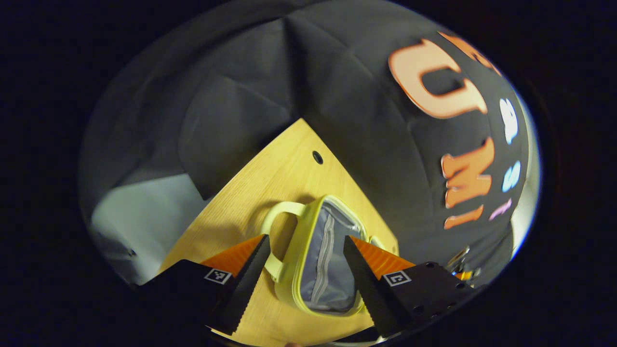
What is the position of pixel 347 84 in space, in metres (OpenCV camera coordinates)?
(0.129, -0.337, 0.403)

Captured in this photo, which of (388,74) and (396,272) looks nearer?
(396,272)

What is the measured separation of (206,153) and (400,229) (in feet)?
4.123

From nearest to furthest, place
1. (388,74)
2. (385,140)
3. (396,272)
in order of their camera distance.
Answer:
(396,272) → (388,74) → (385,140)

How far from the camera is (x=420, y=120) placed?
370 millimetres

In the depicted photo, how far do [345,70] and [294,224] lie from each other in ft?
1.702

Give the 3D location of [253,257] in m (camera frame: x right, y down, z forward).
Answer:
(-0.042, 0.071, 0.099)

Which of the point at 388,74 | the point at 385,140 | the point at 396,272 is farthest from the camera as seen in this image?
the point at 385,140

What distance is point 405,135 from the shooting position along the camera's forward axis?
45.4 centimetres

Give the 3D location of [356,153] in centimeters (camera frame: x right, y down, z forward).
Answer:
(20.3, -10.6, 60.9)

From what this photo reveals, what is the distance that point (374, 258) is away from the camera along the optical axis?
9.6cm

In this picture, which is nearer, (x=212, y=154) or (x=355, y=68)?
(x=355, y=68)

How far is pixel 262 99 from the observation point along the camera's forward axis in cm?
51.7

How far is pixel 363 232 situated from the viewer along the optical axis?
0.388 meters

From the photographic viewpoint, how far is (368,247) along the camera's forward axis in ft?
0.381

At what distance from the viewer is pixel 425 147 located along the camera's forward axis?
432 mm

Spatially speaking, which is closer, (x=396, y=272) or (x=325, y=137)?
(x=396, y=272)

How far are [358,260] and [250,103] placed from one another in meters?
0.640

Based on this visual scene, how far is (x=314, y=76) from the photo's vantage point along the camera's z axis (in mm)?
421

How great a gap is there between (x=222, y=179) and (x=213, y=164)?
115 millimetres

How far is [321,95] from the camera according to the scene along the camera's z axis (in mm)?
472

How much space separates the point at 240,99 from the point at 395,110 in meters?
0.564

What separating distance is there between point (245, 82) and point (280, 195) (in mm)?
486
